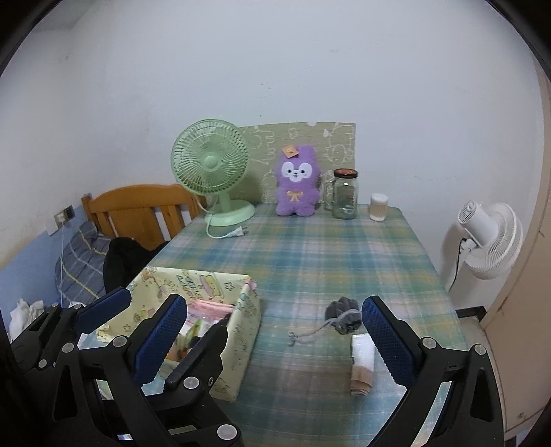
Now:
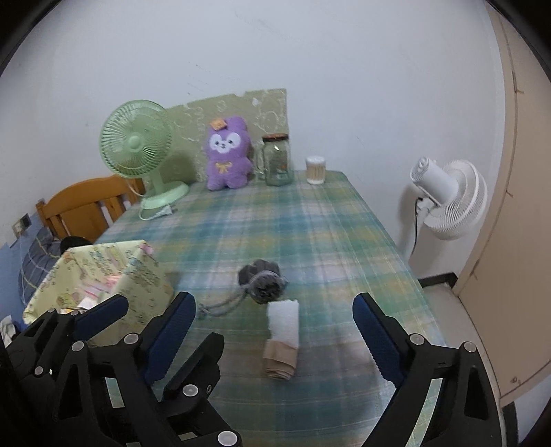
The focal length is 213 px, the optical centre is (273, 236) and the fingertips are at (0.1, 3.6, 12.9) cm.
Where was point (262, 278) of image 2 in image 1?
[350, 315]
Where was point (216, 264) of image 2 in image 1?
[299, 296]
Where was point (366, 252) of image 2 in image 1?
[423, 294]
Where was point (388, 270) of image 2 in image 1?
[439, 311]
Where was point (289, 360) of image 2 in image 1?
[368, 381]
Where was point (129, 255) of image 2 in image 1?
[231, 288]
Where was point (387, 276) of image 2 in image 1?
[438, 316]
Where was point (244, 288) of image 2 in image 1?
[332, 321]
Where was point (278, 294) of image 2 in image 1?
[358, 327]
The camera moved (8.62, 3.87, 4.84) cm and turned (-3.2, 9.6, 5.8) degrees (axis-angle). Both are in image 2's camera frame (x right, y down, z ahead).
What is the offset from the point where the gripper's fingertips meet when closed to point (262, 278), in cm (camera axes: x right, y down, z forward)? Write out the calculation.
Match in image 1: (350, 315)
Lens distortion: too large to triangulate
Depth by eye ≈ 25.0 cm
Right of the camera = (x − centre x) × depth ÷ focal length = (262 − 273) × 25.0 ÷ 213 = -1.3 cm
Down from the camera = (y − centre y) × depth ÷ focal length = (278 − 236) × 25.0 ÷ 213 = 4.9 cm
Offset = (right, down, depth) − fingertips = (-1.3, 4.9, 25.0) − (0.1, 3.6, 12.9) = (-1.4, 1.3, 12.1) cm
Would closing now pinch that exact spot? no
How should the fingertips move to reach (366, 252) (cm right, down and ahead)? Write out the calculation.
Match in image 1: (423, 294)
Lens distortion: too large to triangulate
Depth by eye ≈ 32.5 cm
Right of the camera ≈ 15.3 cm
Down from the camera ≈ 2.6 cm
Offset = (right, down, depth) − fingertips = (15.3, 2.6, 32.5) − (0.1, 3.6, 12.9) = (15.2, -1.0, 19.6) cm
Would closing now pinch that exact spot? no
